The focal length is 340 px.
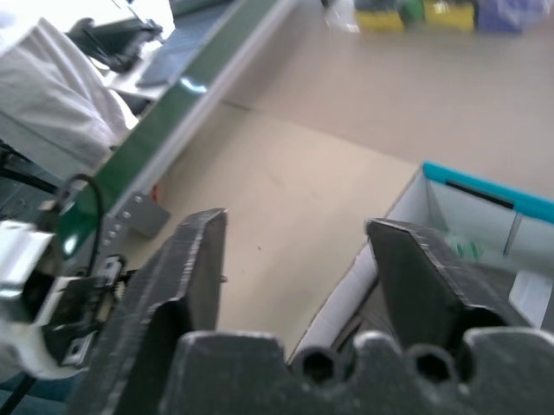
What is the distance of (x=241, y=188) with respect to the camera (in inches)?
16.68

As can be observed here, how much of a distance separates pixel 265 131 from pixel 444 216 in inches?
10.47

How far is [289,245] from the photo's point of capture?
0.35 m

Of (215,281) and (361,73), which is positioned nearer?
(215,281)

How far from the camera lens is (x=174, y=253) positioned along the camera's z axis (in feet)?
0.23

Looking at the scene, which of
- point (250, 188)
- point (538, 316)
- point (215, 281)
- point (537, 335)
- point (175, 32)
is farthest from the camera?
point (175, 32)

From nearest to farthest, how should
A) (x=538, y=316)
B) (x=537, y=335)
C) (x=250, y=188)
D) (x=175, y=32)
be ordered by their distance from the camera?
(x=537, y=335) → (x=538, y=316) → (x=250, y=188) → (x=175, y=32)

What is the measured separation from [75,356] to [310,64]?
0.45 m

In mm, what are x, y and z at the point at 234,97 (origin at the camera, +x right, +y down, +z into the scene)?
(-60, -169, 523)

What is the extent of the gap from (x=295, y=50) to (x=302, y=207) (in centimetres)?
28.5

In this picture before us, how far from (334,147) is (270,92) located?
6.19 inches

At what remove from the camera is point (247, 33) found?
1.544 feet

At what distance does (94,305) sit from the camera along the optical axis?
8.83 inches

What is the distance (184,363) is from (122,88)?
96.7cm

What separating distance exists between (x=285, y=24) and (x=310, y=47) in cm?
9.1

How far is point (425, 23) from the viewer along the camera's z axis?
42.4cm

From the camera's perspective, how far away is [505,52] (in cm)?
36.6

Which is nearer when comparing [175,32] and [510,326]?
[510,326]

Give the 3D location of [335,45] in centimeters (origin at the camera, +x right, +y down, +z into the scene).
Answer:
(9.0, -23.4, 49.1)

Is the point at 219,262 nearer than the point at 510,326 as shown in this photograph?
No

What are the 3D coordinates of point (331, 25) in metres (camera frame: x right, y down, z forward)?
(0.089, -0.278, 0.518)

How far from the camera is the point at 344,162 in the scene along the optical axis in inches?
14.98

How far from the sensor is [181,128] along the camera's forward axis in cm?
43.3
